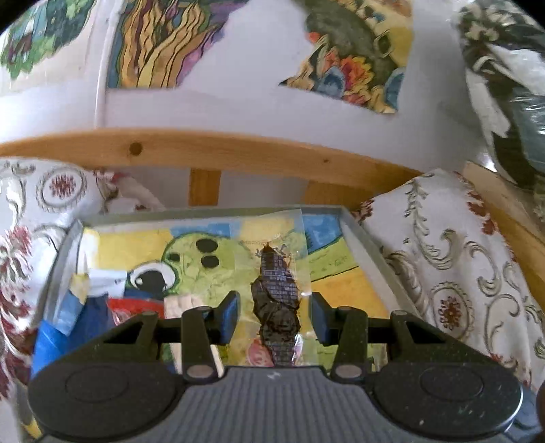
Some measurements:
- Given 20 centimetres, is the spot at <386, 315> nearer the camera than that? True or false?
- false
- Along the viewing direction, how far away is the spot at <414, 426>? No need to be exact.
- 4 centimetres
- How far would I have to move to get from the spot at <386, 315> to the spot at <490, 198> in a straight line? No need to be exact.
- 41 centimetres
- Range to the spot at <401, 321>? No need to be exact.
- 8 centimetres
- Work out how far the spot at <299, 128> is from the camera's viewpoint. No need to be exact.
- 40 centimetres
